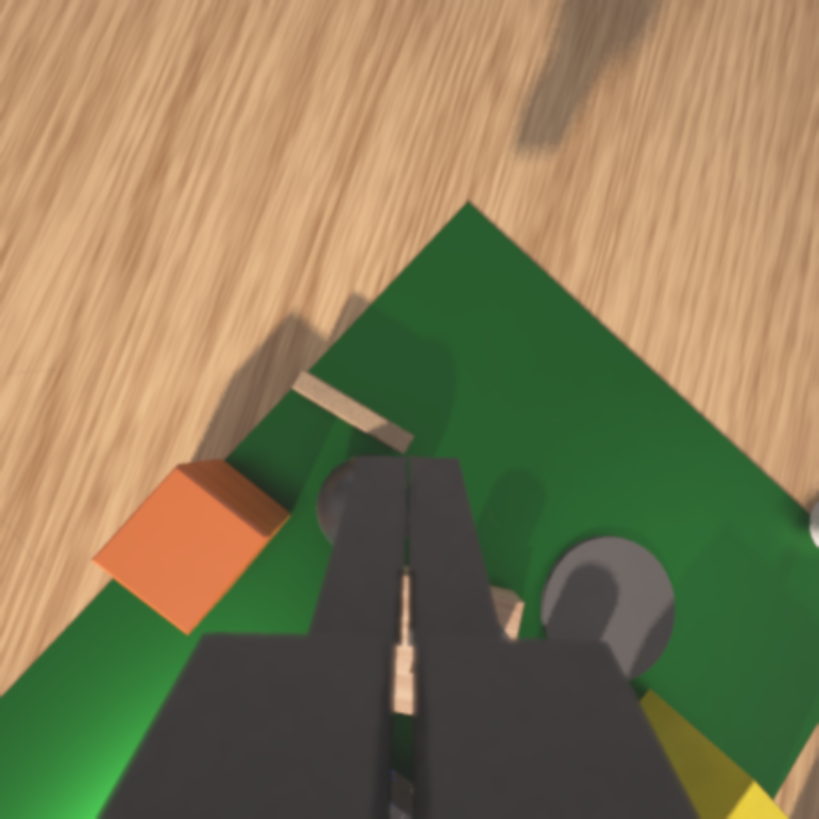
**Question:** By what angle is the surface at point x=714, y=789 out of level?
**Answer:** 90°

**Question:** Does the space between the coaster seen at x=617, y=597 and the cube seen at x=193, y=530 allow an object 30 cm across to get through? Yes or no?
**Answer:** No

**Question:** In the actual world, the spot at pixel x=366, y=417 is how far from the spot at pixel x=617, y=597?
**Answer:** 19 cm

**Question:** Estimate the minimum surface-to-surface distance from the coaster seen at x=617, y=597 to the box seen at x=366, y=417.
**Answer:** 12 cm

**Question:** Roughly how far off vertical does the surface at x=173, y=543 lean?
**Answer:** 90°

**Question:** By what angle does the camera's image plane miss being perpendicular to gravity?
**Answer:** 8°

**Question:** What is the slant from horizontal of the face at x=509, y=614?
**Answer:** 0°

